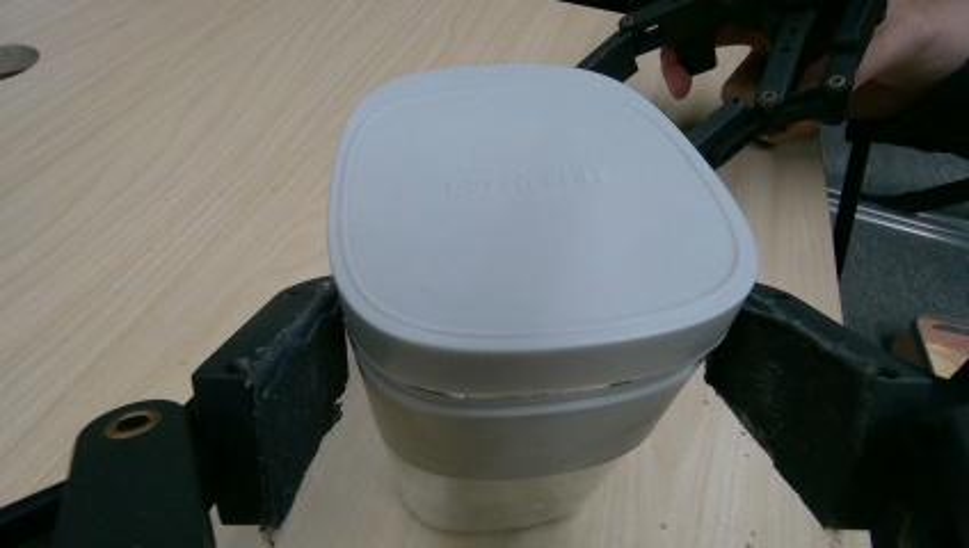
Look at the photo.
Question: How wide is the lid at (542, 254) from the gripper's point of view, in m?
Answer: 0.063 metres

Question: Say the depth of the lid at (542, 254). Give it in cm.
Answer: 7.0 centimetres

